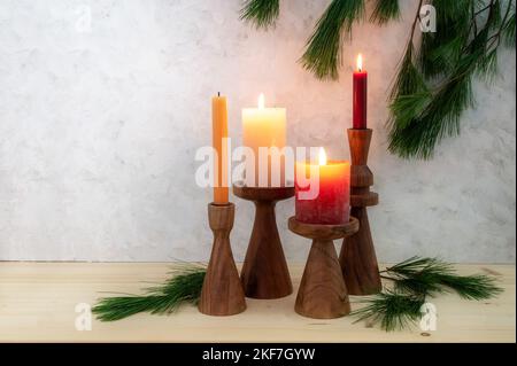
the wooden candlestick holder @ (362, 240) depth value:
1.41m
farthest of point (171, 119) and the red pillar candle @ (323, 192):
Point (171, 119)
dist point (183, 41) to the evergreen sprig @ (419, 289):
0.48m
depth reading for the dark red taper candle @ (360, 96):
1.40m
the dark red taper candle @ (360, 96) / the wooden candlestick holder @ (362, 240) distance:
0.19m
